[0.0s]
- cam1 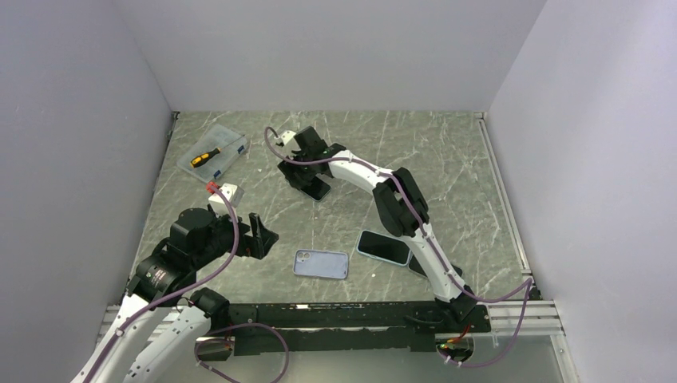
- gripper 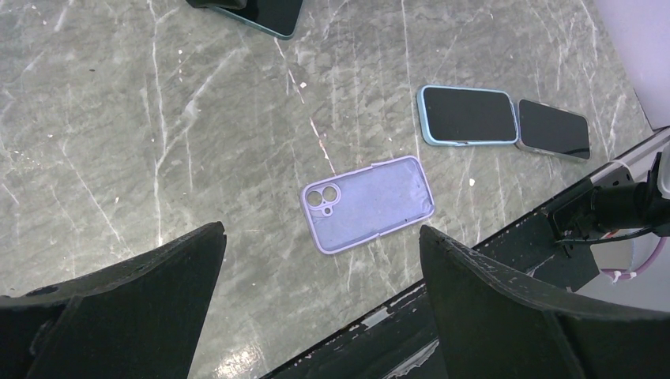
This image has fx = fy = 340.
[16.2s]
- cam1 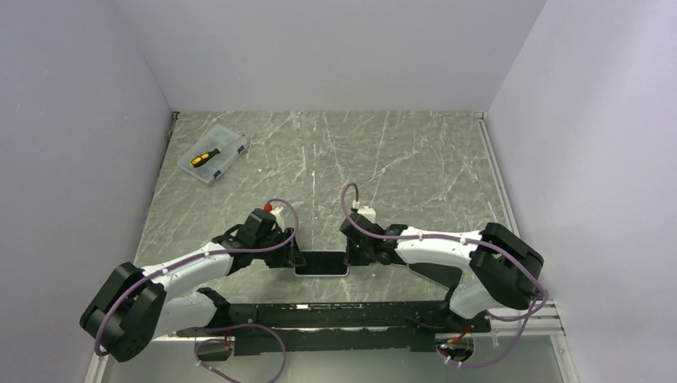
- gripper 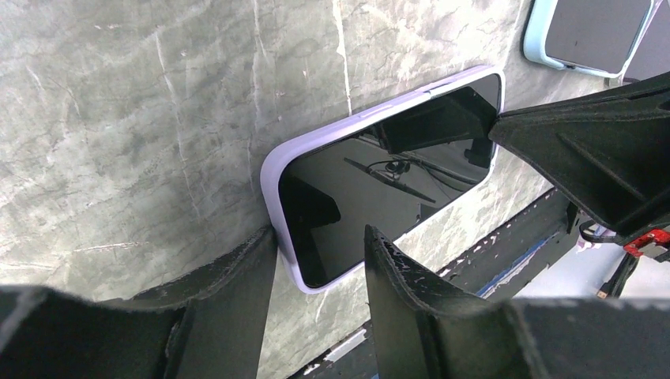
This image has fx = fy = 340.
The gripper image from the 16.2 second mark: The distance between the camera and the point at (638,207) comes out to 16 cm.
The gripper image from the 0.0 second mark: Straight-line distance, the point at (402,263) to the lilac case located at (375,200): 8 cm.
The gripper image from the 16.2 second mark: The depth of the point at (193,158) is 12 cm.
